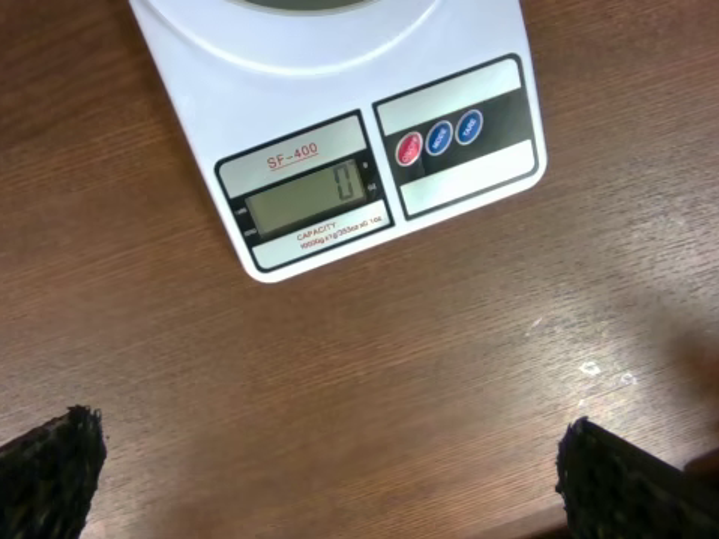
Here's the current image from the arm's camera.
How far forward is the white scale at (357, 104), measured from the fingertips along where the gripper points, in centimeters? 15.0 centimeters.
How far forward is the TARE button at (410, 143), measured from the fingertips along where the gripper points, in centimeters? 15.1 centimeters.
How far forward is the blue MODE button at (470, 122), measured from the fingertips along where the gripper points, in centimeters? 15.6 centimeters.
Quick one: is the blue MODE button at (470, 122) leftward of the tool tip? No.
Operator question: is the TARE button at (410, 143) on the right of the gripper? Yes.
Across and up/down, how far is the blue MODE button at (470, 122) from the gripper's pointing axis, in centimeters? 5.9 centimeters to the right, 3.6 centimeters up.
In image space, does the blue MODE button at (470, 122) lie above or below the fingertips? Above.
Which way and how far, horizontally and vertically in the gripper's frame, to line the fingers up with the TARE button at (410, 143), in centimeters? 3.2 centimeters to the right, 2.7 centimeters up.
